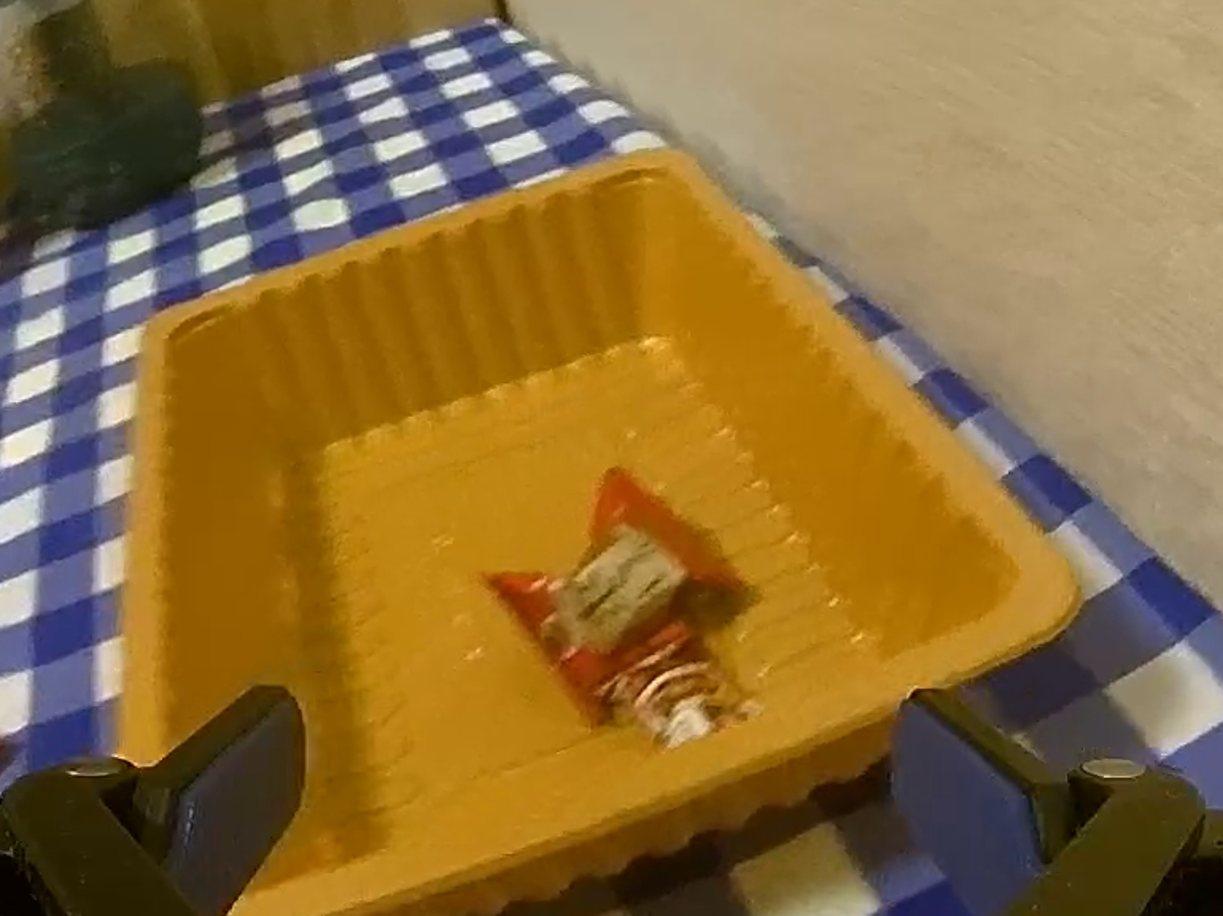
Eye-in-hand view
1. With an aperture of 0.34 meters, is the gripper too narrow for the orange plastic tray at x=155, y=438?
No
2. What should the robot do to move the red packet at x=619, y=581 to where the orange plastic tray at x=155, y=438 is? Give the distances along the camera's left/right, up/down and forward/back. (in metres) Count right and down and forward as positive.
-0.144, -0.038, 0.039
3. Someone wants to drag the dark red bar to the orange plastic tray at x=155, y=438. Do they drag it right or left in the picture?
left
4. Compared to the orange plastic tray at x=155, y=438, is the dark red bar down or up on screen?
down
